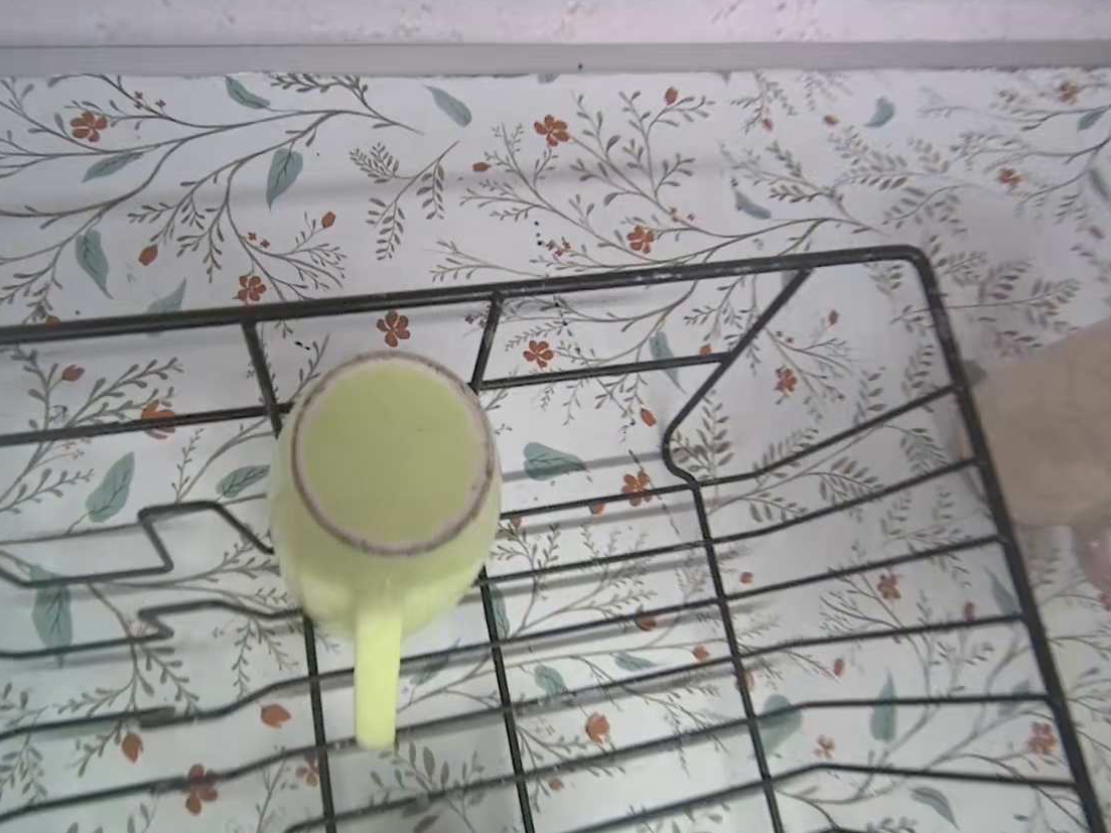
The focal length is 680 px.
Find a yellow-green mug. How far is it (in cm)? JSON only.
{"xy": [384, 455], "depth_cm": 18.2}
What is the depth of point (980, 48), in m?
0.434
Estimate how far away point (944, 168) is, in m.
0.403
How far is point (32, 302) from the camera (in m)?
0.305
